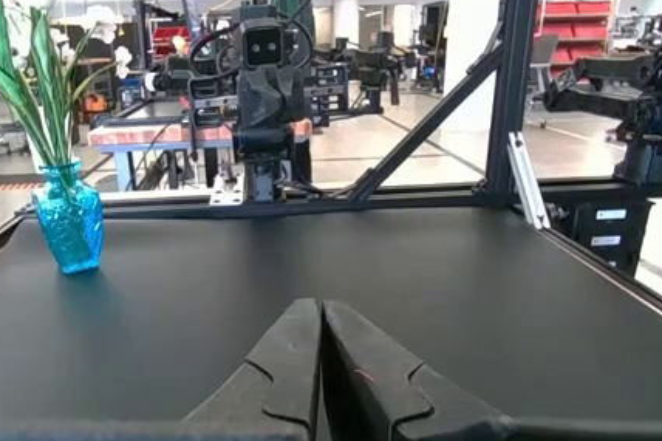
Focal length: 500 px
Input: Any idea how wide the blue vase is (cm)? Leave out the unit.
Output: 6.7
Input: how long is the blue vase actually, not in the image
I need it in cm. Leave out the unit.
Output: 12.5
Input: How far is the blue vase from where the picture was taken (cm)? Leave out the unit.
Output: 56.6
